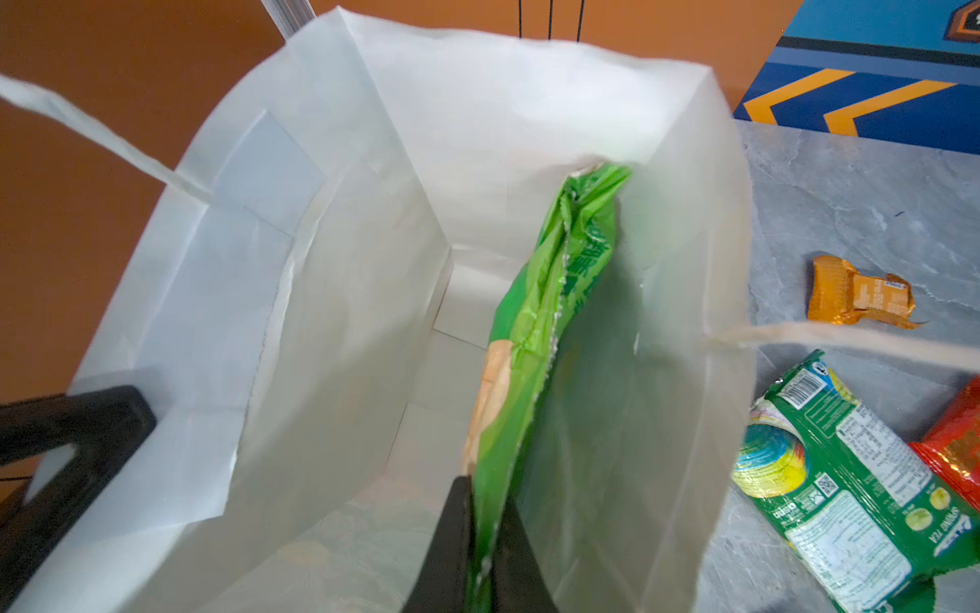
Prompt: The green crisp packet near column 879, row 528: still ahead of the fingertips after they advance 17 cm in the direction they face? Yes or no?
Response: no

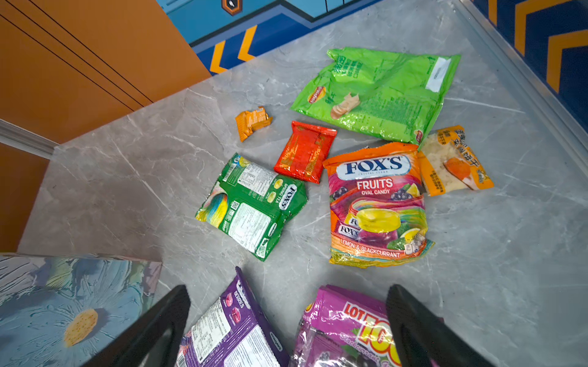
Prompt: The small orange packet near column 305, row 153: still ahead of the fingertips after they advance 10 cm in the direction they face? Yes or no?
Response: yes

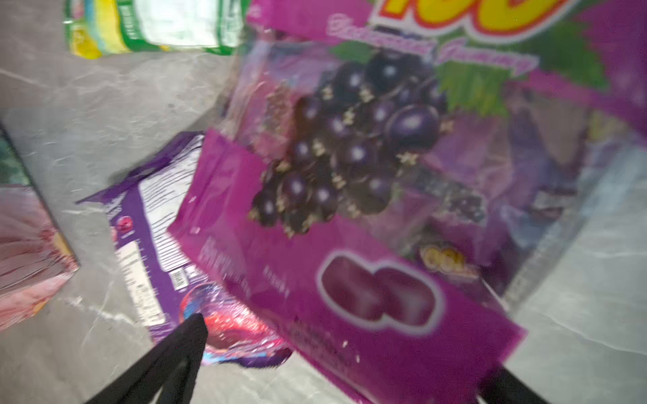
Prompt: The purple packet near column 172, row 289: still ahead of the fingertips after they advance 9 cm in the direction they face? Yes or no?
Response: no

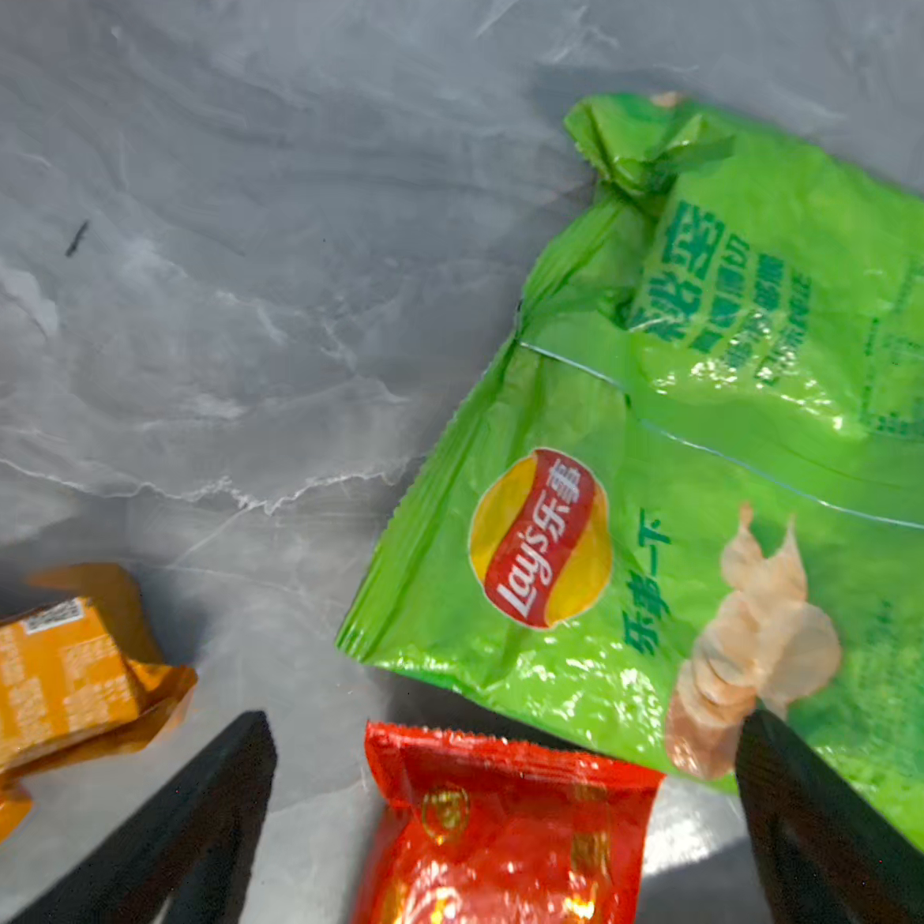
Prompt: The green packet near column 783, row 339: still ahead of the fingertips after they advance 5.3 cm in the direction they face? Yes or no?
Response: yes

